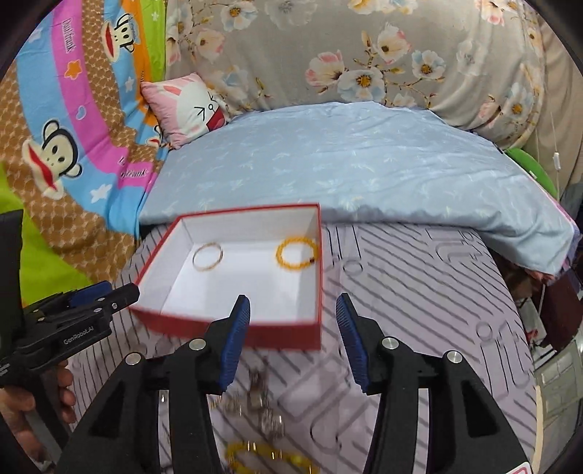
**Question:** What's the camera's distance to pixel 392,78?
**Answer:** Around 72.8 centimeters.

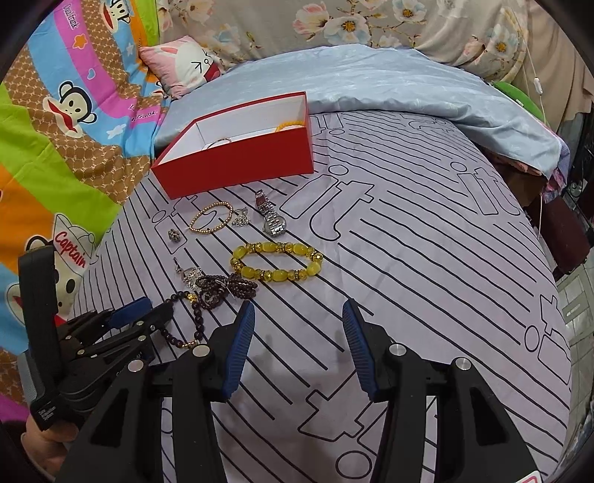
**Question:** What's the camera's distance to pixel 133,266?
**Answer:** Around 24.9 centimeters.

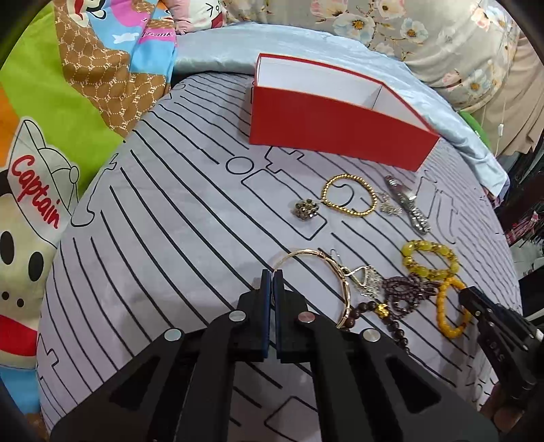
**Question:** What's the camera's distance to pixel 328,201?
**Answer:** Around 17.5 centimeters.

